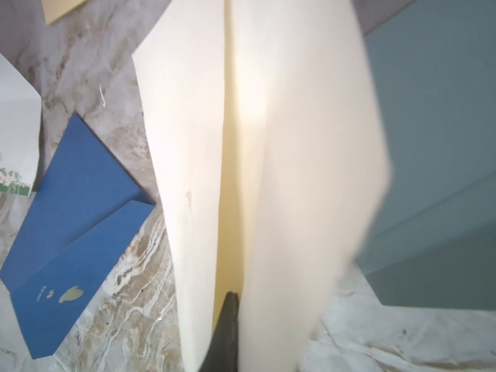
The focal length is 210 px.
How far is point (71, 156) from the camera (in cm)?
18.9
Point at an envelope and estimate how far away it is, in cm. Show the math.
Pixel: (90, 208)
Edges: (26, 343), (114, 158)
Size in the image = sqrt((114 - 26)^2 + (343 - 158)^2) = 205 px
Actual size ≈ 19.4 cm
Depth = focal length * actual size / size in the image = 210 * 19.4 / 205 = 19.9 cm
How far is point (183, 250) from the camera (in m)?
0.157
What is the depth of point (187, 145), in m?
0.147
